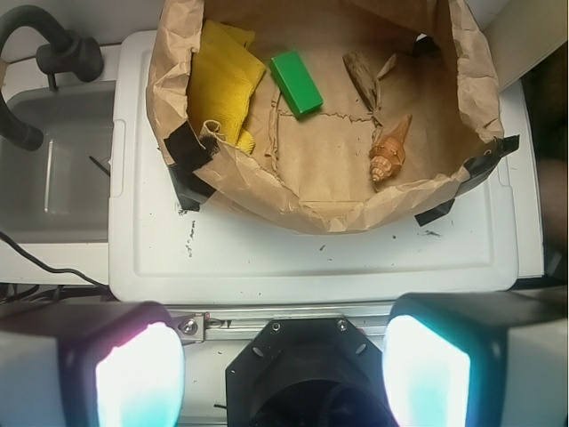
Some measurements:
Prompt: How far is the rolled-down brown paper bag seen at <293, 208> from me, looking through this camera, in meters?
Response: 0.162 m

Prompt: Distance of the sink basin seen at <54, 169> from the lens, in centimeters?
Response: 38.1 cm

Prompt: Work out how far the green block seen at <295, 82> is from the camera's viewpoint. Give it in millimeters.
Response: 278 mm

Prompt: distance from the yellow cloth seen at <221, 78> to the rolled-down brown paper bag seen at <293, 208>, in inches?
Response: 6.8 in

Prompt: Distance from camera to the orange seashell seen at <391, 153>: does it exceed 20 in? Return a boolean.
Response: false

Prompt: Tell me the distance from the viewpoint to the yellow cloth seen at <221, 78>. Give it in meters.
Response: 0.267 m

